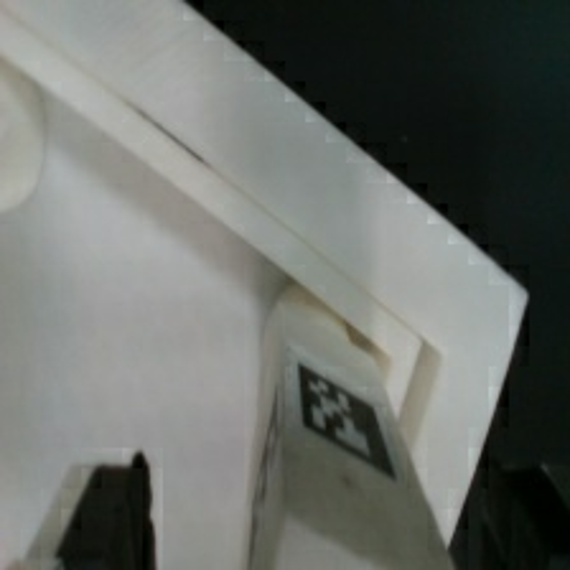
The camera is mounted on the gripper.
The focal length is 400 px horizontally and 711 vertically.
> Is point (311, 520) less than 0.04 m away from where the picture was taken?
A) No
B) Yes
A
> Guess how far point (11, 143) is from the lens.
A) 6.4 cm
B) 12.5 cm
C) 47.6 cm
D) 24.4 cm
B
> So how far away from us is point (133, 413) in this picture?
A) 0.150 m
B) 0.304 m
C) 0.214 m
A
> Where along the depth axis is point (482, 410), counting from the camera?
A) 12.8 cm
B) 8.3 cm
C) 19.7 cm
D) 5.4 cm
A
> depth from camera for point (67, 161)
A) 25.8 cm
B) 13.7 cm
B
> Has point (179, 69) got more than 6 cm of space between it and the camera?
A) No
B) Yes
B
